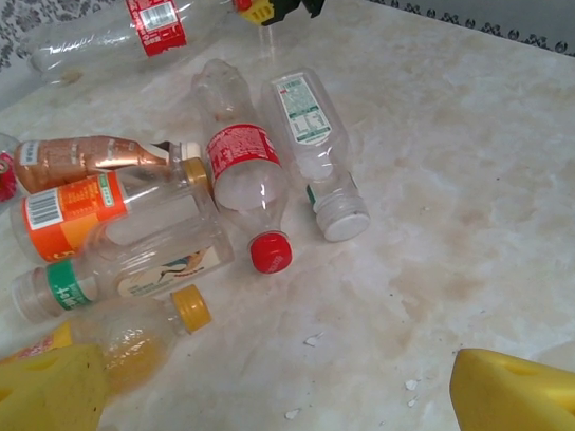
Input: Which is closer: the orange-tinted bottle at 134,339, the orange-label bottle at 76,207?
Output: the orange-tinted bottle
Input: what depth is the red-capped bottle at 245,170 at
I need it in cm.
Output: 33.1 centimeters
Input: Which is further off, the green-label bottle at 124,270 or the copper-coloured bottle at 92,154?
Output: the copper-coloured bottle
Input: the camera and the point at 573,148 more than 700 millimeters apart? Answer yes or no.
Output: no
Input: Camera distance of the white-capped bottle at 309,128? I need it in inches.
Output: 13.8 inches
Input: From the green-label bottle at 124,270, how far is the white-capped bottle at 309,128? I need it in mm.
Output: 186 millimeters
